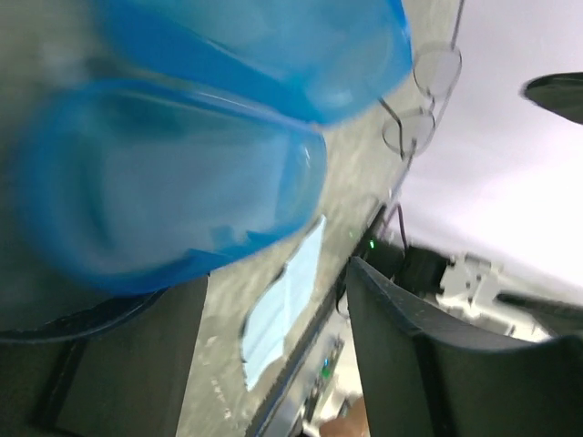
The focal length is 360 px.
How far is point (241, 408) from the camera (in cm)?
34.5
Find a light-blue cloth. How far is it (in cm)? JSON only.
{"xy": [278, 309], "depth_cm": 31.4}
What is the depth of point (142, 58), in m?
0.093
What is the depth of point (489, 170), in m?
0.726
